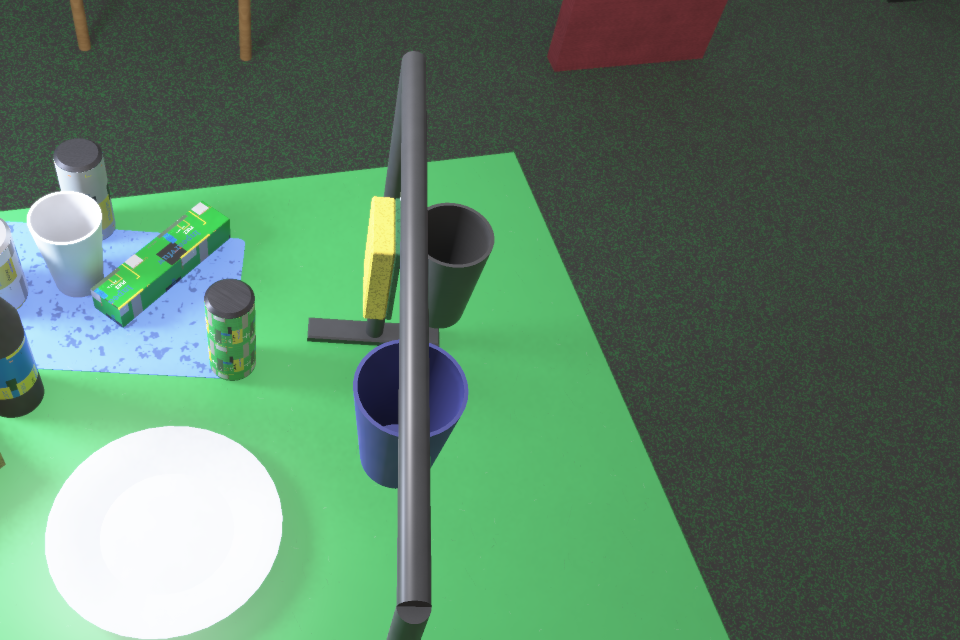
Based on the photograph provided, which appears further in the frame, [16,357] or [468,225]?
[16,357]

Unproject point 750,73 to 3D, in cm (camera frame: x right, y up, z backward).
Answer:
(75.4, 68.7, -283.8)

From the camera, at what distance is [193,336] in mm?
1206

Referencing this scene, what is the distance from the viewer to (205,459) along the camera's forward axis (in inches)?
43.63

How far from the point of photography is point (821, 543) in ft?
6.623

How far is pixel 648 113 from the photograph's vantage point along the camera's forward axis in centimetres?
267.0

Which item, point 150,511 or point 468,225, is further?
point 150,511

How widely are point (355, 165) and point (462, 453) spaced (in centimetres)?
134.7

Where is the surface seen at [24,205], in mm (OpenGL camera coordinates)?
(-970, 244, -2166)

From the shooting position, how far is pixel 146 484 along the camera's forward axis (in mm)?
1088

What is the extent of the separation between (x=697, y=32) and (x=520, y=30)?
1.566ft

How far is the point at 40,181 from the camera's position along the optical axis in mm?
2210

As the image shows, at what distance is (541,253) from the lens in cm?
137.2

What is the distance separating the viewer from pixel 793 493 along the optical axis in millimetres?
2074

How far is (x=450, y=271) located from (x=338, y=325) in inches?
18.13

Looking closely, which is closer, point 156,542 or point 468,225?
point 468,225

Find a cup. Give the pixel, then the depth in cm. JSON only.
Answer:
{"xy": [384, 407], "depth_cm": 79.1}

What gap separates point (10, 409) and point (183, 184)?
125.2 centimetres
